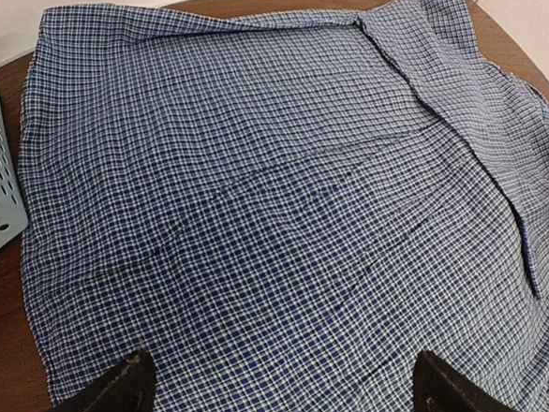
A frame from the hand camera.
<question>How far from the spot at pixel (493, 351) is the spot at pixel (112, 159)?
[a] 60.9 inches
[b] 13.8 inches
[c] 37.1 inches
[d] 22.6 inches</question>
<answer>b</answer>
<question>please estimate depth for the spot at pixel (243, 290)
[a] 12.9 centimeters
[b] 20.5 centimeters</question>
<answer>b</answer>
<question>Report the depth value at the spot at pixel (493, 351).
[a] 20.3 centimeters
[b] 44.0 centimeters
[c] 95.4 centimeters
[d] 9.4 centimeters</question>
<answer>a</answer>
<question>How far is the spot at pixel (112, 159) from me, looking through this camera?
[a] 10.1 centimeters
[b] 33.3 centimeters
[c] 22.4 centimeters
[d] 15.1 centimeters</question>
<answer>c</answer>
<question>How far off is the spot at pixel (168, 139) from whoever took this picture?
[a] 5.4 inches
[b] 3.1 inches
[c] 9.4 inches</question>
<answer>c</answer>
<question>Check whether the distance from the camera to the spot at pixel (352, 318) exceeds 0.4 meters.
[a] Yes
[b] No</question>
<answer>b</answer>
